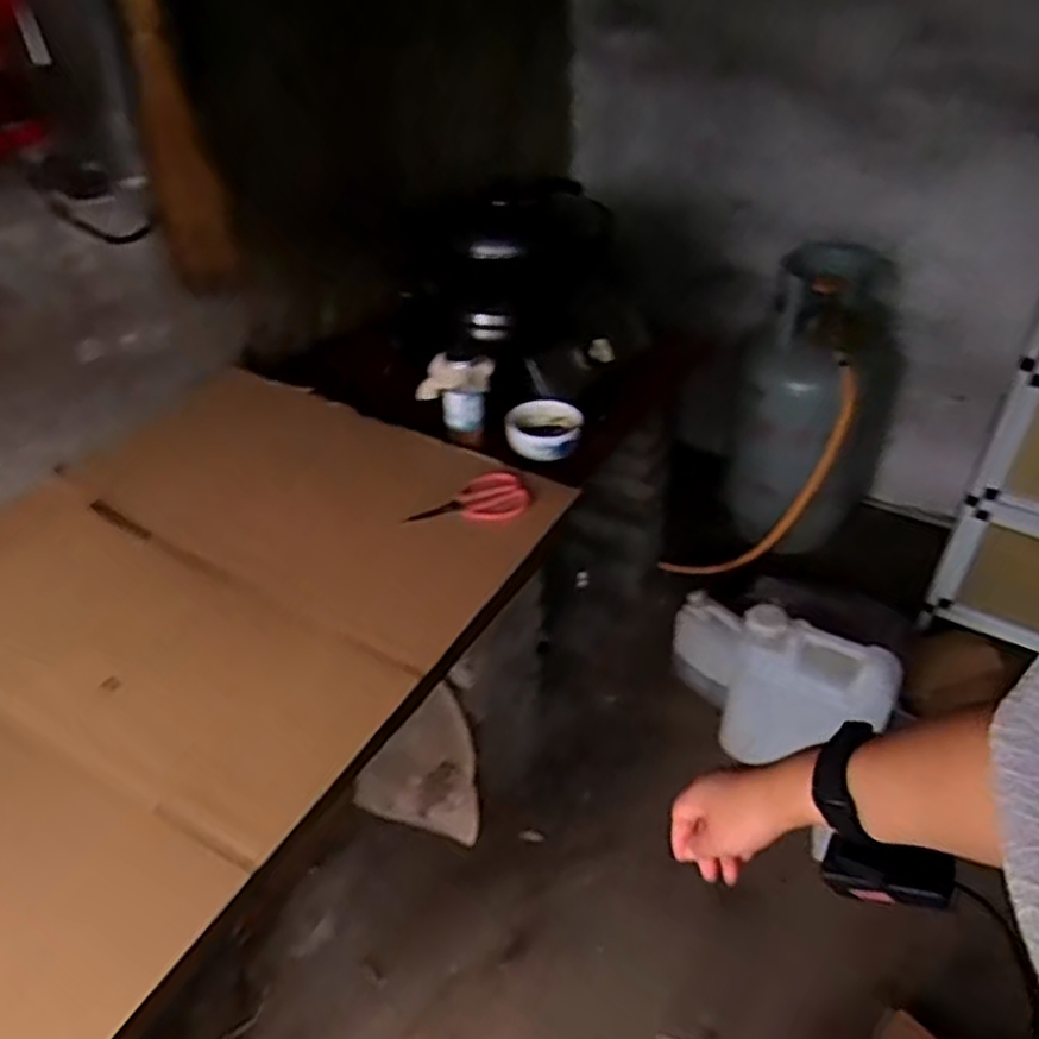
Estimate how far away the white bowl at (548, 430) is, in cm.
121.1
